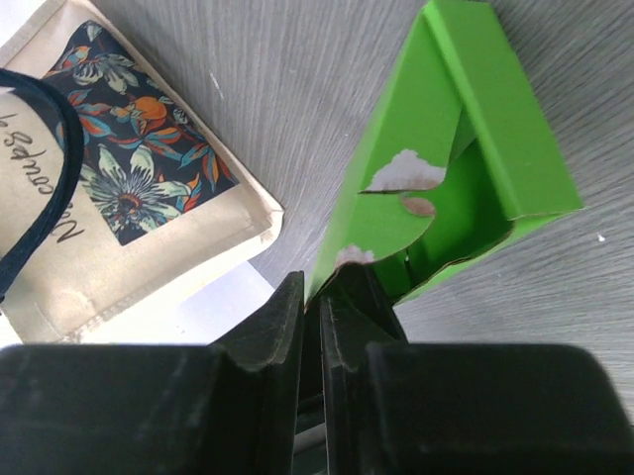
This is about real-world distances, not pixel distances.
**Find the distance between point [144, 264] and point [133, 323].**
0.056 meters

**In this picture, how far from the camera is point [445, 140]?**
0.122 meters

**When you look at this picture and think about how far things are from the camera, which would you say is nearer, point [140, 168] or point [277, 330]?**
Point [277, 330]

